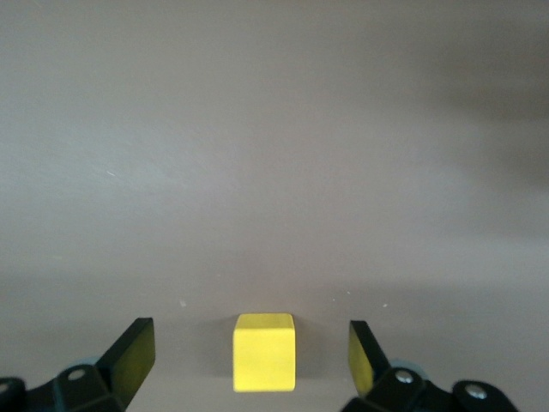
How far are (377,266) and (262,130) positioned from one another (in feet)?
0.557

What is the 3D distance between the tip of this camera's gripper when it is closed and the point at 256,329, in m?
0.115

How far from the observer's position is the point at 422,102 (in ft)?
1.050

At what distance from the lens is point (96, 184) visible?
32.3 centimetres

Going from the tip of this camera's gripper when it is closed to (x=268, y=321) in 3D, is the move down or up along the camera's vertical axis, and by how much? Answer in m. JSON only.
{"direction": "down", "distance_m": 0.041}

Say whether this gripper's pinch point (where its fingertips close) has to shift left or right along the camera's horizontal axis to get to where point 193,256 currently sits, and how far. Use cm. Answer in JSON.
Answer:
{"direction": "left", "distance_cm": 6.9}

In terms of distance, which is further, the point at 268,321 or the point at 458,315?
the point at 458,315

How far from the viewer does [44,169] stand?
0.325 metres

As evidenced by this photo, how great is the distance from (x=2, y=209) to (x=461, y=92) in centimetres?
46.4

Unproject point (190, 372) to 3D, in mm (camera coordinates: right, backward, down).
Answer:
(-83, -316, 158)

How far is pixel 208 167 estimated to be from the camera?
1.056ft

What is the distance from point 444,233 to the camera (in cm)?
31.5

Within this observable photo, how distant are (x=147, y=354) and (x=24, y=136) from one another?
0.981 feet

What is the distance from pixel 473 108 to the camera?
31.9cm

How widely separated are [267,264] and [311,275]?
0.044 m

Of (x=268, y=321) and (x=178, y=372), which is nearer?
(x=268, y=321)

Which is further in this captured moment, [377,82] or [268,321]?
[377,82]

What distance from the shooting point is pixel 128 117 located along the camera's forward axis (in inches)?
12.80

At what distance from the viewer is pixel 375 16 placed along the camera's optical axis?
0.324 metres

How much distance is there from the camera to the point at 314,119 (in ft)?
1.055

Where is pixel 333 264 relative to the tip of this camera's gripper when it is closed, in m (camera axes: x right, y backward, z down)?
(0.065, -0.153, -0.005)

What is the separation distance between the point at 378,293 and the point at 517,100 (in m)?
0.230

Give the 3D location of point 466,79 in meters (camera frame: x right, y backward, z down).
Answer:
(0.185, -0.320, -0.125)

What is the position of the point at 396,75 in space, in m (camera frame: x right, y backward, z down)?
(0.117, -0.322, -0.128)

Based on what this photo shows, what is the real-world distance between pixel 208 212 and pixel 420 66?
251mm
